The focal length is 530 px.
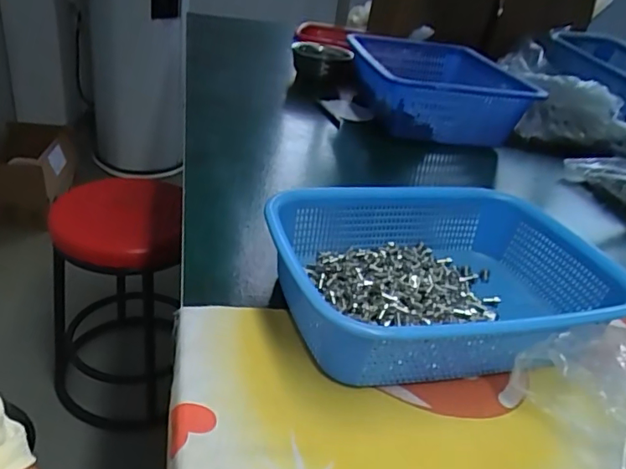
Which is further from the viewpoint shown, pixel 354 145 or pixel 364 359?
pixel 354 145

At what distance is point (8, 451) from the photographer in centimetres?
28.8

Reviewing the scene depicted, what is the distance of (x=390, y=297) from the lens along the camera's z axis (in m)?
0.446

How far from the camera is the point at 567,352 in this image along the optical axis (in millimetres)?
416

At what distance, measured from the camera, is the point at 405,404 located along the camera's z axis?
1.258 feet

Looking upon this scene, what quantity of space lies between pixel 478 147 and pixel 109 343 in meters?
1.177

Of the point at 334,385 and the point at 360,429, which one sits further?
the point at 334,385

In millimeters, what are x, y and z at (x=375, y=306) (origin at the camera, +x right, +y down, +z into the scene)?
(52, 59, 442)

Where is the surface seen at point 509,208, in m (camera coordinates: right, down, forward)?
(0.200, -0.027, 0.555)

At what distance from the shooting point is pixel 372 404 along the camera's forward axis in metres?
0.381

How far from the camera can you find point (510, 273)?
54.7cm

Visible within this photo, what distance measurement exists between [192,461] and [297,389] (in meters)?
0.094

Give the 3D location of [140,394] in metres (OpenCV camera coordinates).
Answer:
(-0.391, 0.364, 1.174)

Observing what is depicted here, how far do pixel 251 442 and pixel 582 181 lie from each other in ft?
2.251

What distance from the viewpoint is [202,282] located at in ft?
1.603

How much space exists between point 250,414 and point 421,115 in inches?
23.92

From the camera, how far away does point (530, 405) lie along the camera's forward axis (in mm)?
395

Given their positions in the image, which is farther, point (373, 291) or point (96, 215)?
point (96, 215)

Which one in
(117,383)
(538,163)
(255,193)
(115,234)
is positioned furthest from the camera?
(117,383)

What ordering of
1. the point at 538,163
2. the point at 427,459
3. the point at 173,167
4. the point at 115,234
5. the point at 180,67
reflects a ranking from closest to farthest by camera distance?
the point at 427,459 < the point at 538,163 < the point at 115,234 < the point at 180,67 < the point at 173,167

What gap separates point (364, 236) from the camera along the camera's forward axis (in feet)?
1.767

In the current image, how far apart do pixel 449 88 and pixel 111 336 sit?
1.198m

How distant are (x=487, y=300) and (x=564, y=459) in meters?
0.164
